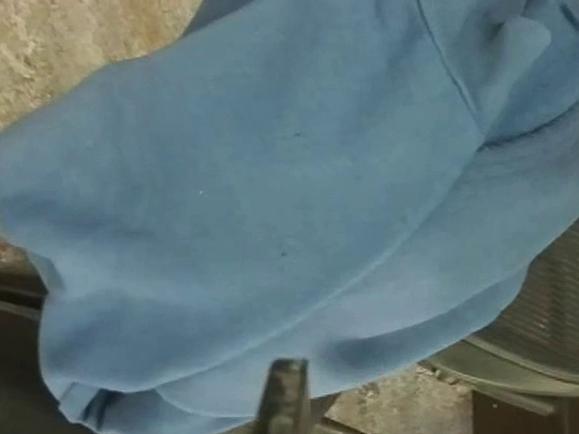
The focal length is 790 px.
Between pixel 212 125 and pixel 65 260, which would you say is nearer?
pixel 212 125

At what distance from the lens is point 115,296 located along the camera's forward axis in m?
0.418

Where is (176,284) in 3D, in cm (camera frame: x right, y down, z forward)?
(-5.5, 3.4, 39.4)

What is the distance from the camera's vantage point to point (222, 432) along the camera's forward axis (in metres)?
0.483

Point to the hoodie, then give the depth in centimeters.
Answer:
(286, 165), 36.0 centimeters

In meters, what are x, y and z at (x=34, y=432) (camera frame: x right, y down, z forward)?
(-0.332, 0.284, 1.049)

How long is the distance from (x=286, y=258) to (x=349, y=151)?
0.191 ft

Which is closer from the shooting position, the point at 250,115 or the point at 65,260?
the point at 250,115

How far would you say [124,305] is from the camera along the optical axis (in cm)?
41.8

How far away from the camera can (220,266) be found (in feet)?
1.251

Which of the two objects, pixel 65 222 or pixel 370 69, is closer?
pixel 370 69

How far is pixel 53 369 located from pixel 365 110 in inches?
9.04

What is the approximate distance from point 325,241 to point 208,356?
0.091m

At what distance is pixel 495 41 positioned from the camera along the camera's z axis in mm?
371

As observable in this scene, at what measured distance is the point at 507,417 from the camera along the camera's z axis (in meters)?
1.518

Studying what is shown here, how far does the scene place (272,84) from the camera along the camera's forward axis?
0.362 m

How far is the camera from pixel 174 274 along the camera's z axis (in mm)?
393

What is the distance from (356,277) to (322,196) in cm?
4.2
